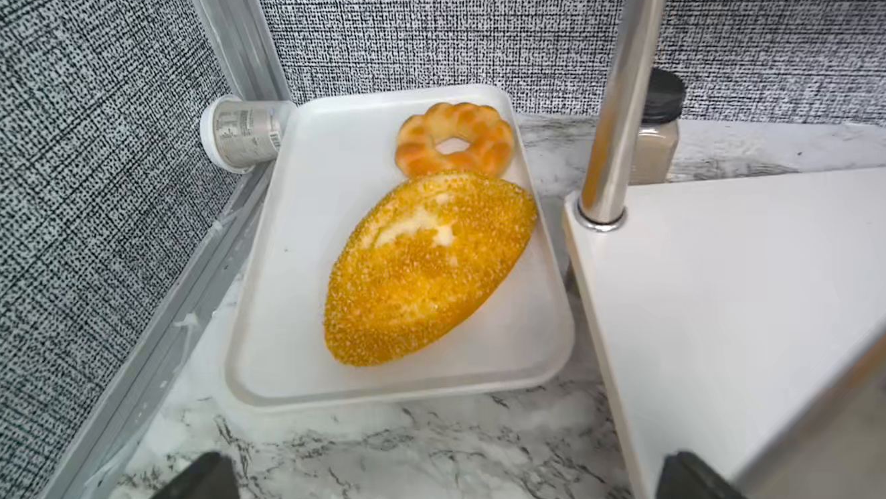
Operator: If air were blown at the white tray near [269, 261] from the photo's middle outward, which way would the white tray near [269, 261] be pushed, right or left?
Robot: Left
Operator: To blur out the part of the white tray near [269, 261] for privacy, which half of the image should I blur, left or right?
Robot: Left
